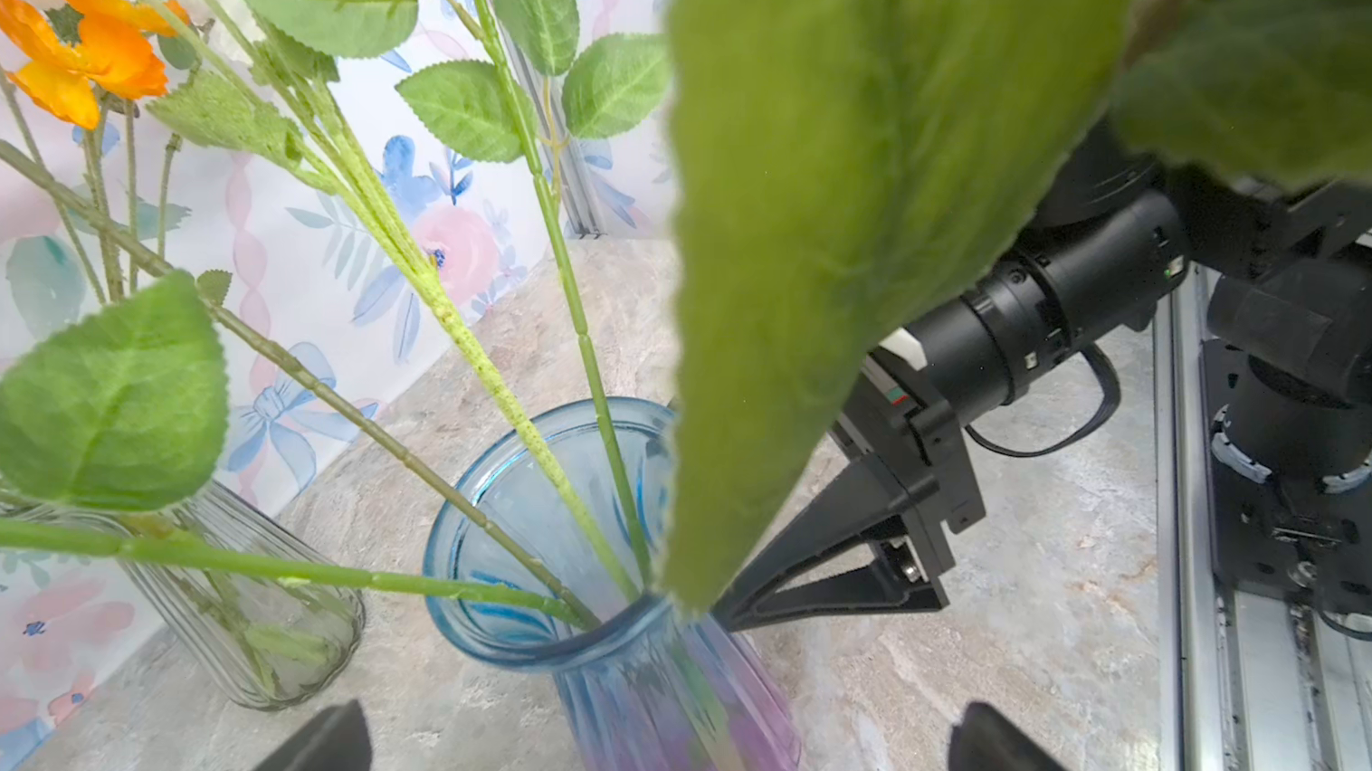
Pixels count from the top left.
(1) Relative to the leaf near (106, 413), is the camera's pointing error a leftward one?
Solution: No
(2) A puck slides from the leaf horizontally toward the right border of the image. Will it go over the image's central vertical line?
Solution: Yes
